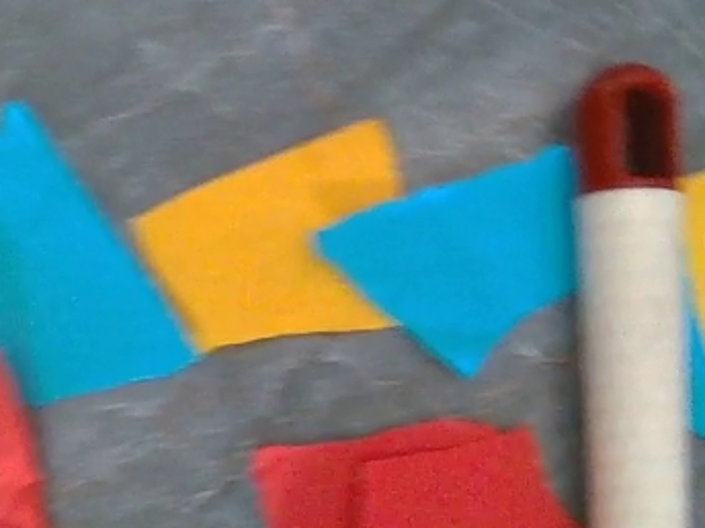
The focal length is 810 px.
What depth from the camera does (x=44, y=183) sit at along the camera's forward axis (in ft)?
0.646

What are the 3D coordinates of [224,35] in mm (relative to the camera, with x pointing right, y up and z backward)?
(-33, 58, -208)

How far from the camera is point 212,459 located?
19.1 cm

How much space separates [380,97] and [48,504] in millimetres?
131

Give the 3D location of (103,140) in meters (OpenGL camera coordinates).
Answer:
(-0.063, 0.031, -0.201)

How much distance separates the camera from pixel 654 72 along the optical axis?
19.7 cm

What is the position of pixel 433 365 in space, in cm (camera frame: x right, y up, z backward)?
(2.0, -2.5, -20.1)

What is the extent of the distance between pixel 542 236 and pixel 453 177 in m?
0.026

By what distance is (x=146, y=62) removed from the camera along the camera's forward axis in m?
0.205

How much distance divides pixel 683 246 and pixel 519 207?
42 mm

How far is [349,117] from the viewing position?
0.681 ft

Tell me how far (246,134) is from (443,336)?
0.070 meters

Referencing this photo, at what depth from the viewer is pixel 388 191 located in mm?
205

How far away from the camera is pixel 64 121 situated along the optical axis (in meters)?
0.200

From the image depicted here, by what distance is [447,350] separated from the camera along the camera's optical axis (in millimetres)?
199

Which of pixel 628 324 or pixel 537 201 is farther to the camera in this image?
pixel 537 201

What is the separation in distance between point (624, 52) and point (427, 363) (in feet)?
0.312

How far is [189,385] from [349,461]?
43 mm

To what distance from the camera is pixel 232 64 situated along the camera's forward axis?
20.7cm
